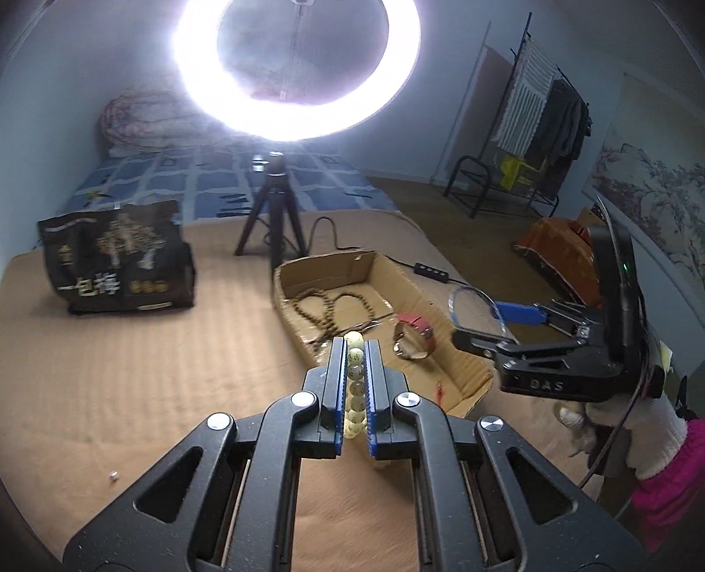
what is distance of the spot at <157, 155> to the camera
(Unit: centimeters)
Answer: Around 70.1 centimeters.
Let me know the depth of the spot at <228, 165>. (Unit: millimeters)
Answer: The camera is 734 millimeters from the spot at <228, 165>.
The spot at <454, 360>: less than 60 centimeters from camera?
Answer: Yes
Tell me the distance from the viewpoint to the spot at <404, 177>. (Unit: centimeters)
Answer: About 198.0 centimeters.
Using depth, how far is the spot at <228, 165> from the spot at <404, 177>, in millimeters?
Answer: Roughly 1531 millimeters.
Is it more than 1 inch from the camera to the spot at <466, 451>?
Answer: Yes
